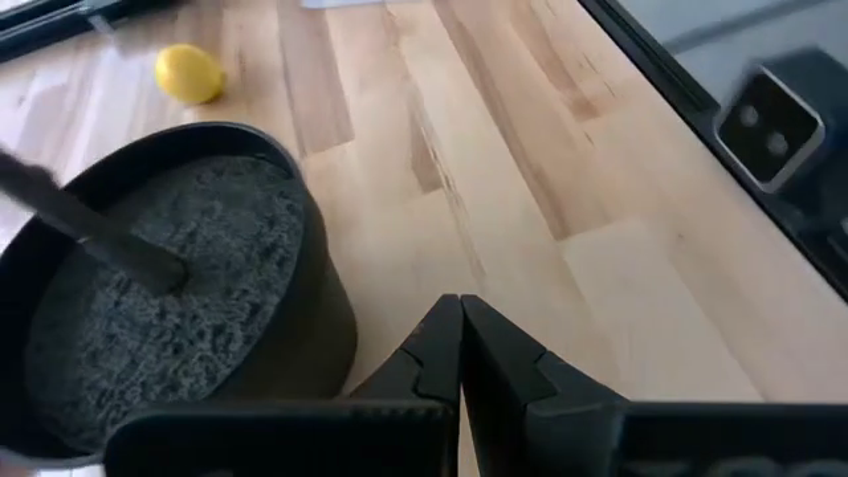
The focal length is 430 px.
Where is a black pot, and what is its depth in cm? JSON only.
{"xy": [296, 365], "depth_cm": 13.7}
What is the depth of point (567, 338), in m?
0.189
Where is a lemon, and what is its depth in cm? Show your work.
Pixel: (190, 72)
Opposite edges: (190, 45), (190, 102)
Apparent span = 102 − 45 = 57 px
Actual span ≈ 4.1 cm
Depth = focal length × actual span / apparent span = 430 × 4.1 / 57 = 30.9 cm
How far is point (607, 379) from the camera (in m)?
0.177
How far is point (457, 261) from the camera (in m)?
0.220
